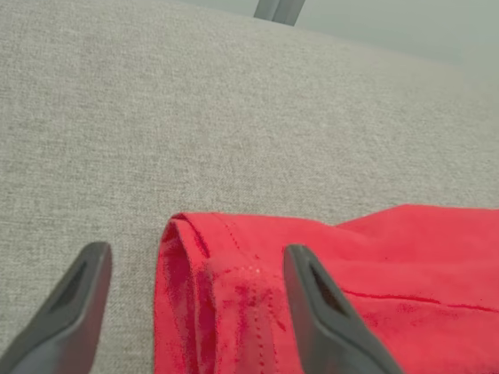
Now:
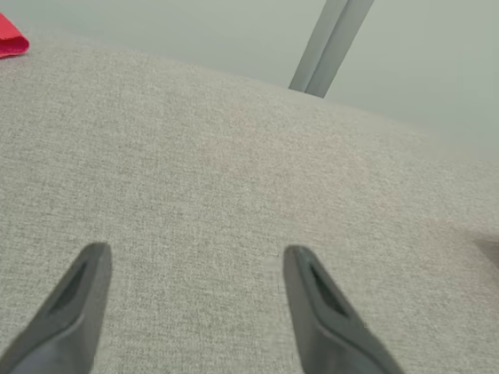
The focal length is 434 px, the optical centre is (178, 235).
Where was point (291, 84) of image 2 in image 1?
[256, 11]
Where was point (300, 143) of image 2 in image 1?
[265, 96]
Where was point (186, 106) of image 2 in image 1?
[112, 55]
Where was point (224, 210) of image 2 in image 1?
[160, 211]
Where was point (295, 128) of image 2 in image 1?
[258, 74]
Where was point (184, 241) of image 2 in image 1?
hidden
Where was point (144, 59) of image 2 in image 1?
out of view
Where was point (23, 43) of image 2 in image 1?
out of view
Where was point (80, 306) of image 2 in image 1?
on the gripper
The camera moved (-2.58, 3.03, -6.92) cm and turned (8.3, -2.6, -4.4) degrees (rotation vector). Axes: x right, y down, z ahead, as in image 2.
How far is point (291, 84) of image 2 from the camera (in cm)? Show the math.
Match in image 1: (256, 11)
Lens distortion: small
With the camera's turn undone = (256, 11) rotated by (-8.3, 2.6, 4.4) degrees = (285, 91)
Shift in y = 91 - 84 = 7 px, too small to triangulate
Estimated depth: about 75.6 cm
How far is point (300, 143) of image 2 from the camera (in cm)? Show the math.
Match in image 1: (265, 96)
Lens distortion: small
With the camera's turn undone = (265, 96) rotated by (-8.3, 2.6, 4.4) degrees = (290, 169)
Shift in y = 169 - 143 = 26 px
Pixels from centre = 169 - 235 = -66 px
Depth = (focal length * move down - pixels from centre * move ahead) / shift = (434 * 3.03 - (-66) * (-6.92)) / 26 = (1315.02 - 456.72) / 26 = 858.3 / 26 = 33.0 cm
